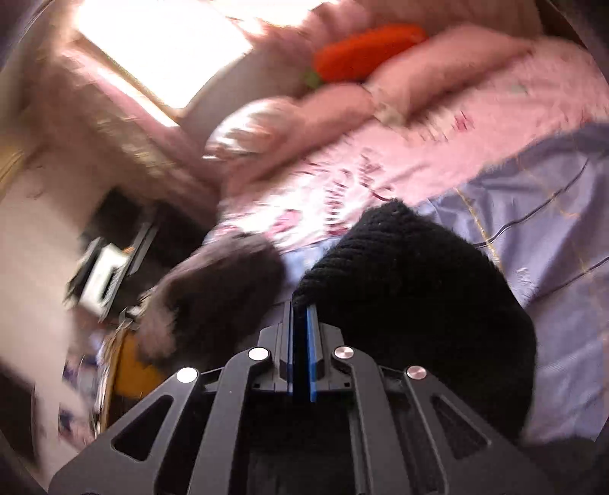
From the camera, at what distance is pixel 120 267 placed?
1.086m

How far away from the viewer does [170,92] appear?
0.913 meters

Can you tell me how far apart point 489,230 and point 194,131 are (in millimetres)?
1305

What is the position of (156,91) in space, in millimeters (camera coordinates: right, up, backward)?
(-809, 881, -903)

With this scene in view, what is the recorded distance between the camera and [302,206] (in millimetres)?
537

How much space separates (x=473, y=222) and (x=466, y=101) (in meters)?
0.348

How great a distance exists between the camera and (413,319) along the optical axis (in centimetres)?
13.7

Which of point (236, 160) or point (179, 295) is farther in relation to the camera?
point (236, 160)

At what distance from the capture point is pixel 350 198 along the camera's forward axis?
0.443 meters

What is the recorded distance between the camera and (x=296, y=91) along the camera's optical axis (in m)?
0.827

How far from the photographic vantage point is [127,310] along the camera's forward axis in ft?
3.480

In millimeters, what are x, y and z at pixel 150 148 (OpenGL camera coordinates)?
(-835, 556, -1014)

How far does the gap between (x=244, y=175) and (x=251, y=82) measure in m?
0.458

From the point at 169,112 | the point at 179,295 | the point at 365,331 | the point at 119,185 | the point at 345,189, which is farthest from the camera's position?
the point at 119,185

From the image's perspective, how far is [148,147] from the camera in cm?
100.4

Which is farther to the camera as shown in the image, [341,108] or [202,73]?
[202,73]

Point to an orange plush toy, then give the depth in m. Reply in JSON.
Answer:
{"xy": [366, 53], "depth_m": 0.586}

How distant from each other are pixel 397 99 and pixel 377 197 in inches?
12.28
